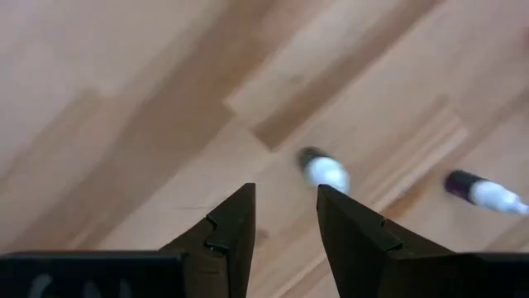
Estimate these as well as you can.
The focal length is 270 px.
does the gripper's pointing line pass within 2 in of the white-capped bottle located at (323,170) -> yep
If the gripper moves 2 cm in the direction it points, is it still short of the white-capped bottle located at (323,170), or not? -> yep
